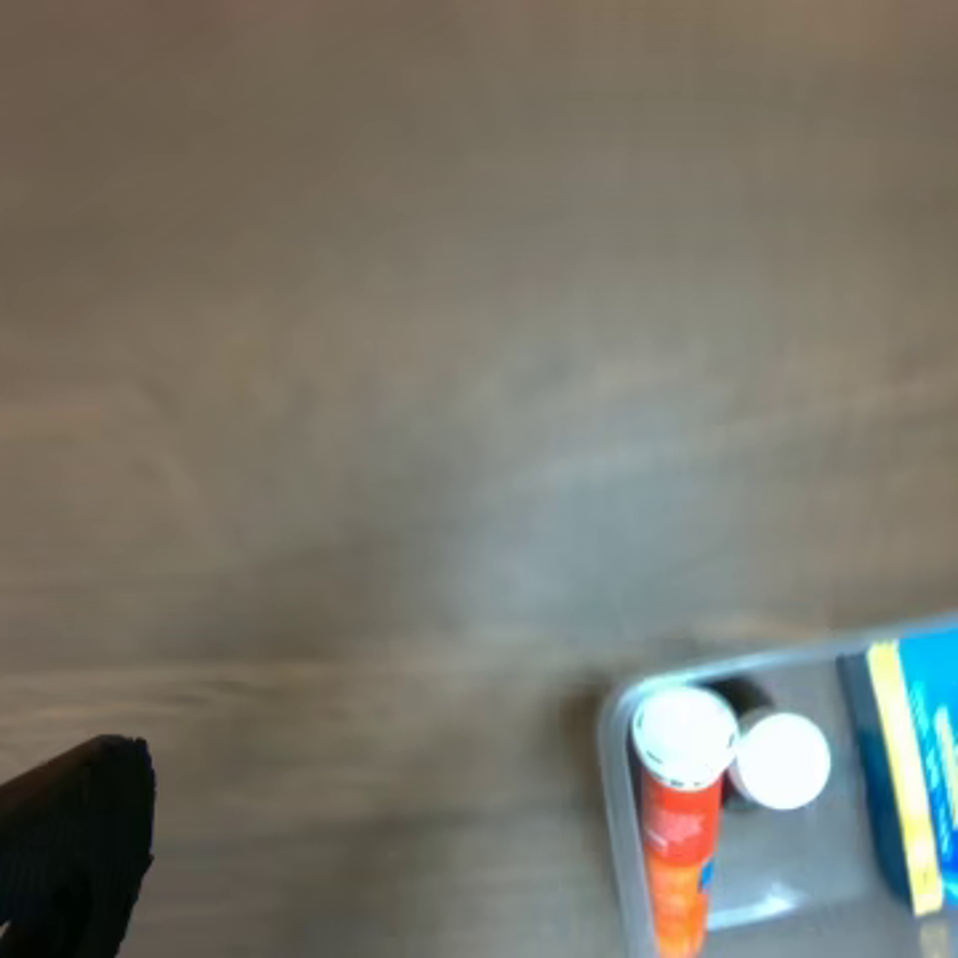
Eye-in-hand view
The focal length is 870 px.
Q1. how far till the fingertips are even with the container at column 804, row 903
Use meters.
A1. 0.192

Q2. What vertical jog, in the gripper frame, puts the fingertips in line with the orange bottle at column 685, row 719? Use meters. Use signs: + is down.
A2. 0.120

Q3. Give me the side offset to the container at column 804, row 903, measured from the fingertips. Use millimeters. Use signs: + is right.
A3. 109

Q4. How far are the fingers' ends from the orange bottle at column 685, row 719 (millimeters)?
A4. 193

